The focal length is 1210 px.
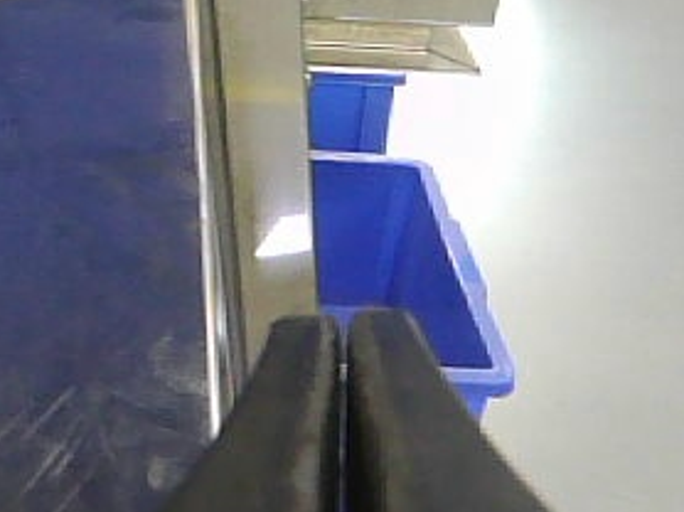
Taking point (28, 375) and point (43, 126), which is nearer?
point (28, 375)

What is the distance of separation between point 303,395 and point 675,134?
6.618ft

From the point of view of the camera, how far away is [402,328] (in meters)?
0.112

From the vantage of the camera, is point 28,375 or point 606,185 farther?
point 606,185

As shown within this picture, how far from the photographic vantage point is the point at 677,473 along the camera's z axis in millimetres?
1399

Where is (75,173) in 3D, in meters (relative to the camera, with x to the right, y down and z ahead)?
(-0.100, -0.031, 0.459)

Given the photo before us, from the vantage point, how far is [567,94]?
215.1 cm

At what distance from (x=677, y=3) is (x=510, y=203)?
2.848 feet

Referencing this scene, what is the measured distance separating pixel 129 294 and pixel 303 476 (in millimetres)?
311

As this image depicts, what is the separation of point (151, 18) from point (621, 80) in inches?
68.12

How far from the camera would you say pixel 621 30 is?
7.770ft

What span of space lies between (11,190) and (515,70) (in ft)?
6.137

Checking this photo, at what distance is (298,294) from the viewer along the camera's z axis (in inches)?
29.87

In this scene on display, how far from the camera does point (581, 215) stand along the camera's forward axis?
6.014 ft

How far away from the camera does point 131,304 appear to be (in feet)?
1.274

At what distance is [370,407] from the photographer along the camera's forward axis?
0.324 feet

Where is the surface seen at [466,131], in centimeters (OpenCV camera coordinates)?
(21.1, -20.9, 205.3)

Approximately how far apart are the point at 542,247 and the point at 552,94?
482mm

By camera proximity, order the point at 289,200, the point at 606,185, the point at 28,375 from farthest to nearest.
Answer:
the point at 606,185 > the point at 289,200 > the point at 28,375

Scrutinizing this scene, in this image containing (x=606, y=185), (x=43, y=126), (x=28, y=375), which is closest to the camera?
(x=28, y=375)

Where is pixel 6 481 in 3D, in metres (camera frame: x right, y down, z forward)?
(-0.087, 0.057, 0.326)

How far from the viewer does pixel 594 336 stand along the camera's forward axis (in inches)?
63.00
